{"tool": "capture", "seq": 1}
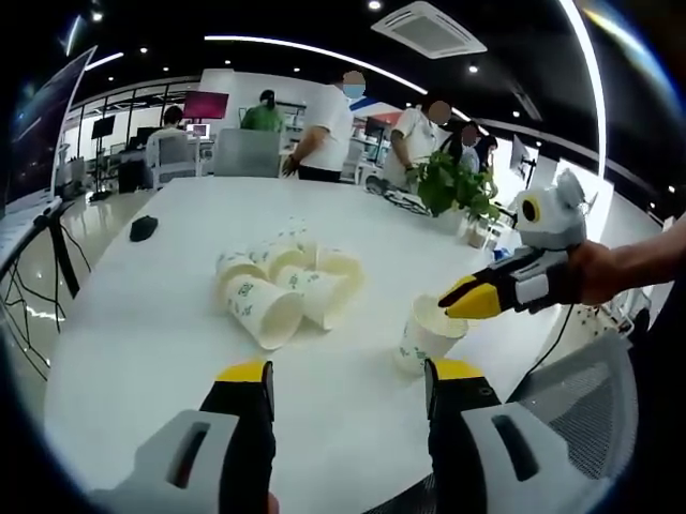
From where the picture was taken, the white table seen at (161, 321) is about 21.7cm away.
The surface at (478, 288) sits 18.7cm from the camera.
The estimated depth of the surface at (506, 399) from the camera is 21.8cm.
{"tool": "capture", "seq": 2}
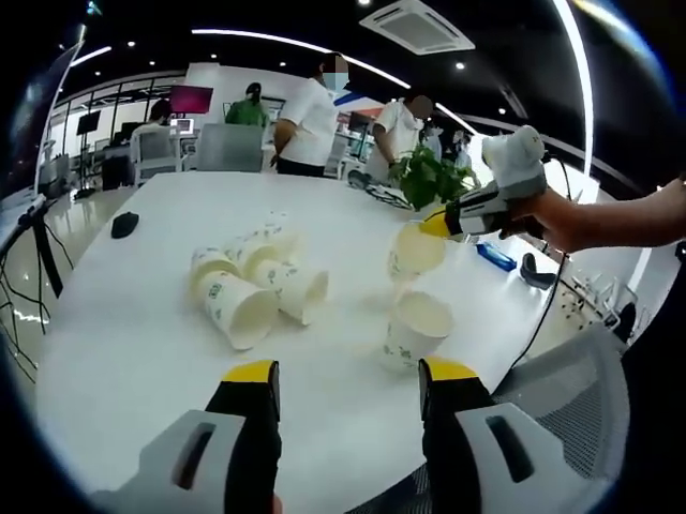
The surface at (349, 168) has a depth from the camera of 294.3cm.
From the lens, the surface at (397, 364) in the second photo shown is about 25.6cm away.
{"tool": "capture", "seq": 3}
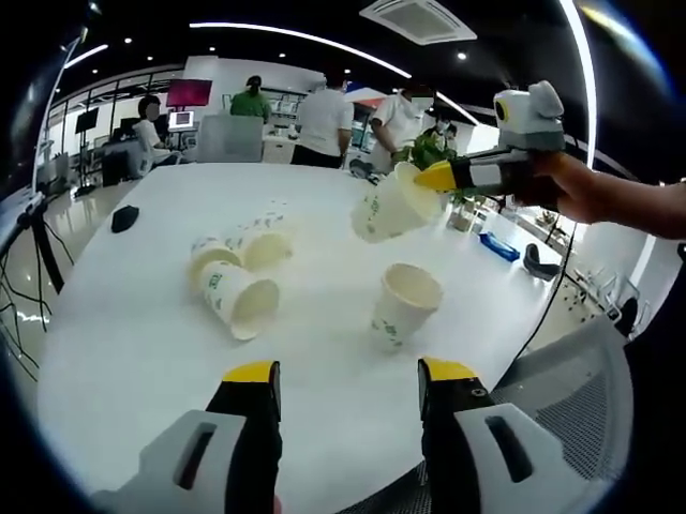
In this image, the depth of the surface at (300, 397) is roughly 19.0cm.
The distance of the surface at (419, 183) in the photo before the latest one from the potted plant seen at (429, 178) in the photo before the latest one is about 4.8cm.
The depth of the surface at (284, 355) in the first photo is 24.3cm.
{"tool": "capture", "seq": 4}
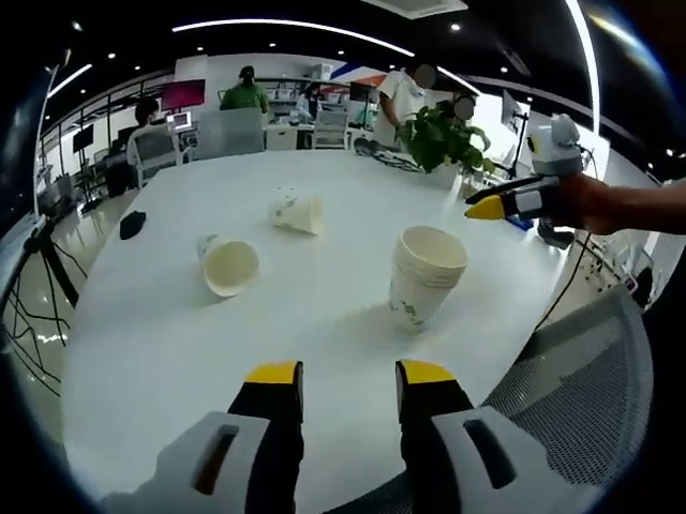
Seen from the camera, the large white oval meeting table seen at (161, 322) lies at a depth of 19.9cm.
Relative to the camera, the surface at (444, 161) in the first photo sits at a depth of 77.7cm.
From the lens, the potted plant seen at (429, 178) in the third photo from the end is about 77.3cm away.
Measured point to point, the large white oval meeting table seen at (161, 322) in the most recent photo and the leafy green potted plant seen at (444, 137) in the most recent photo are 87.8cm apart.
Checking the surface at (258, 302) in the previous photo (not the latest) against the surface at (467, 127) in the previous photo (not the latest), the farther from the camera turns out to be the surface at (467, 127) in the previous photo (not the latest).
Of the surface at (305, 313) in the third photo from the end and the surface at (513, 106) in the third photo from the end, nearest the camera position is the surface at (305, 313) in the third photo from the end.
